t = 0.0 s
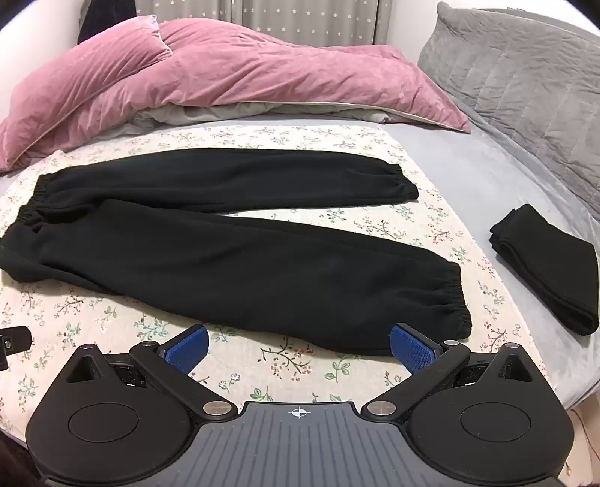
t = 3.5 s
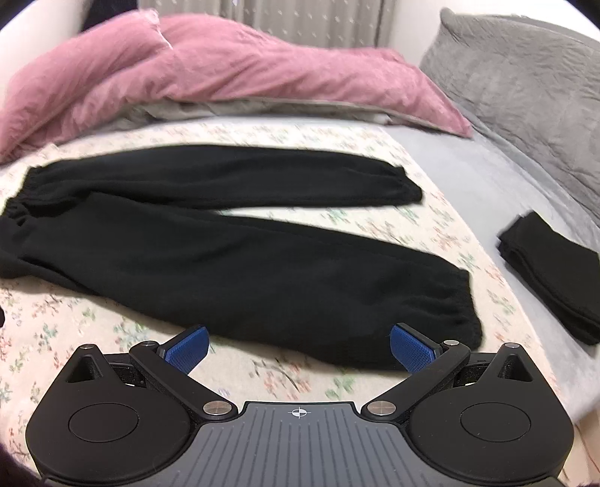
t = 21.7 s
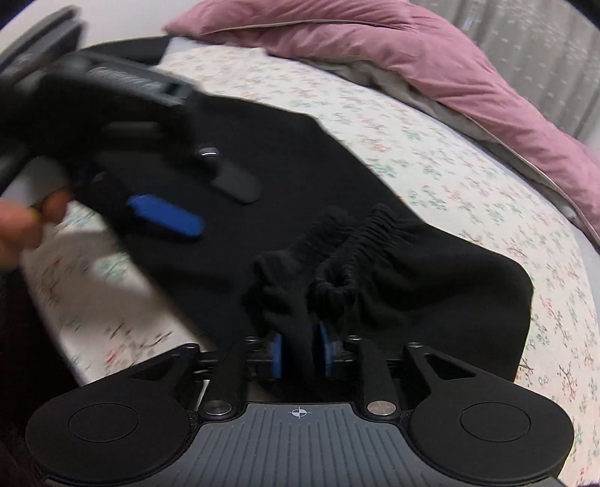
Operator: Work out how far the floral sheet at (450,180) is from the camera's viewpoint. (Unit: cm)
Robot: roughly 37.5 centimeters
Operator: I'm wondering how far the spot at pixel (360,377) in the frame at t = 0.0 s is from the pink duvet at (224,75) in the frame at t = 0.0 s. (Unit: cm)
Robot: roughly 78.5 centimeters
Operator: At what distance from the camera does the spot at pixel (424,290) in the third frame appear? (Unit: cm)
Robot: roughly 16.1 centimeters
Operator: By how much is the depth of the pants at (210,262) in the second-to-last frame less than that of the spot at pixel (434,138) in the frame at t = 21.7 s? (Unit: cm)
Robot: 17.8 centimeters
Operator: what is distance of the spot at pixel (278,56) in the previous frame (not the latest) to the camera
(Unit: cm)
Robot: roughly 64.4 centimeters
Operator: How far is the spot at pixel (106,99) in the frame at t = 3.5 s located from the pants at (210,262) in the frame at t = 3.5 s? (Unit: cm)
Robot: roughly 65.7 centimeters
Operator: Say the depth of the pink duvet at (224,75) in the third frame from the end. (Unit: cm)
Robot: roughly 62.9 centimeters
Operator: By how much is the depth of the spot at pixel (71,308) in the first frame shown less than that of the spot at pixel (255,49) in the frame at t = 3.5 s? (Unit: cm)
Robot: 36.2 centimeters
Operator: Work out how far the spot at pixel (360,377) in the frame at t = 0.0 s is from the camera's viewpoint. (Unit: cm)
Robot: roughly 26.3 centimeters
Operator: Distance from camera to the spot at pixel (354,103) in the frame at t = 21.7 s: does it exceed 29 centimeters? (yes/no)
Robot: yes
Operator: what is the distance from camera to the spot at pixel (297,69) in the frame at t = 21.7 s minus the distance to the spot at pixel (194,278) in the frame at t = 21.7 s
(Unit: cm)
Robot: roughly 42.1 centimeters
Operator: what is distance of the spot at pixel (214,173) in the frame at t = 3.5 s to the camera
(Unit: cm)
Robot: roughly 43.1 centimeters
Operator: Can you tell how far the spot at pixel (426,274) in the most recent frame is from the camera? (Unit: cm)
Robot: roughly 16.4 centimeters
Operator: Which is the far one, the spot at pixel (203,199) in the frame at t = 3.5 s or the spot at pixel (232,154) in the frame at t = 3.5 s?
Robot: the spot at pixel (232,154) in the frame at t = 3.5 s
